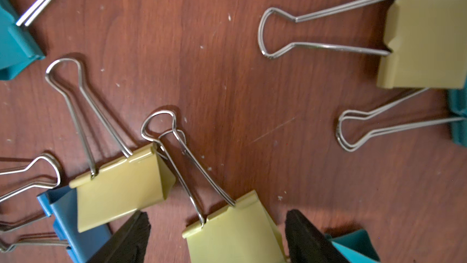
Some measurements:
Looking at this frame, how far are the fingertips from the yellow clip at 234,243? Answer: The distance from the fingertips to the yellow clip at 234,243 is 1.6 cm.
